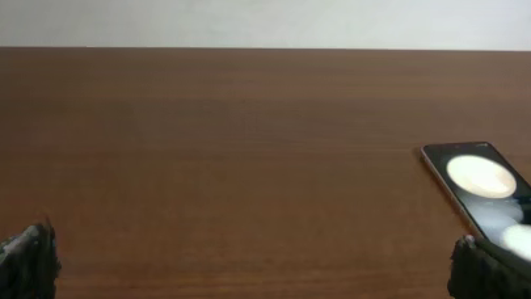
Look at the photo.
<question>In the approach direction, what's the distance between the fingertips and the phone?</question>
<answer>193 millimetres</answer>
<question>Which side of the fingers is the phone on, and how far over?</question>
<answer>198 millimetres right</answer>
